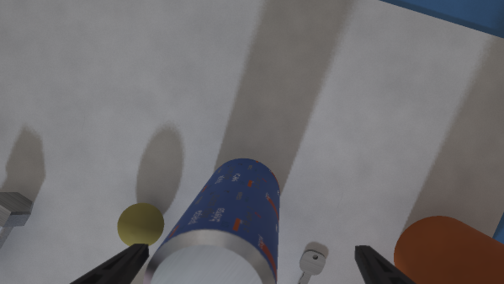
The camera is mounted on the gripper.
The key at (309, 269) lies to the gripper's right.
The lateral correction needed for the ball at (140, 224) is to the left.
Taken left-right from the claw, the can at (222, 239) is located 10 mm to the left.
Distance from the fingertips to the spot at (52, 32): 216 mm.
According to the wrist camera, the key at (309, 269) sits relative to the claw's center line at 73 mm down.
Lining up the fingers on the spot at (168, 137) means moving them 68 mm to the left and 27 mm up.
